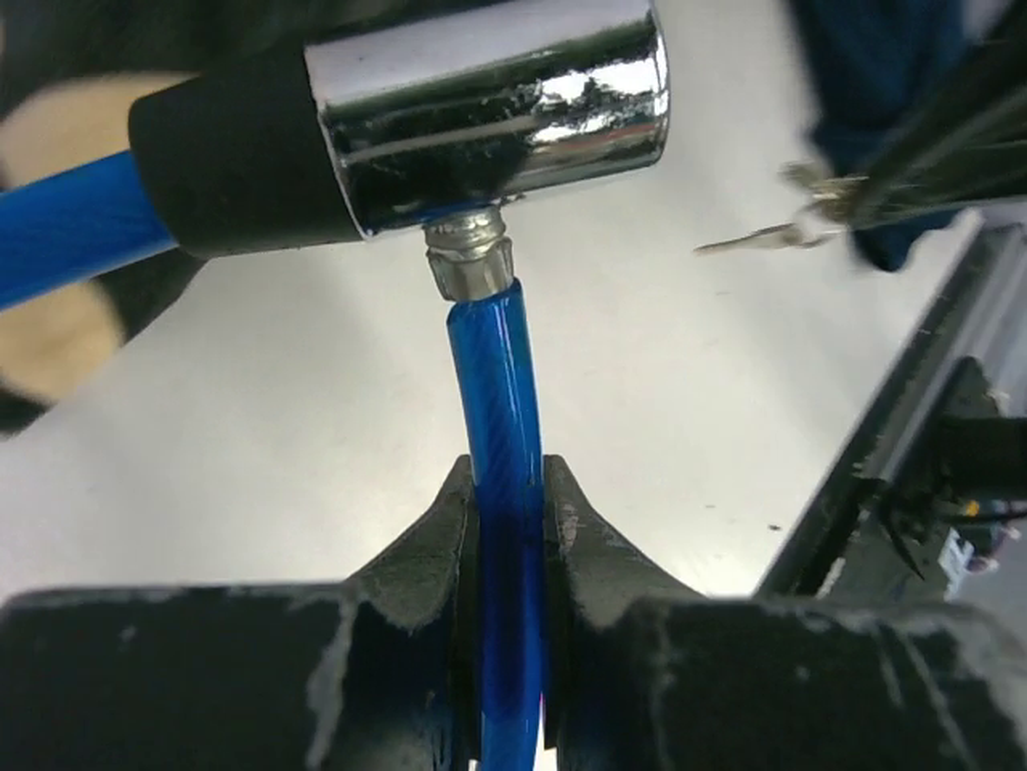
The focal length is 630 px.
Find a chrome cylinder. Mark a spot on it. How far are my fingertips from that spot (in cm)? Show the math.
Where the fingertips would meet: pixel (513, 465), depth ≈ 14.9 cm
Chrome cylinder: pixel (487, 105), depth ≈ 6.9 cm
Ahead = object depth - fingertip depth = 6.9 - 14.9 = -8.0 cm
Right of the fingertips ≈ -0.2 cm
Down from the fingertips ≈ -5.0 cm
Total distance = sqrt(ahead^2 + right^2 + down^2) = sqrt((-8.0)^2 + (-0.2)^2 + (-5.0)^2) = 9.4 cm
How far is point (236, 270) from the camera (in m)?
0.24
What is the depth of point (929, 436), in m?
0.48
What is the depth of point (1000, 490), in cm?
44.3
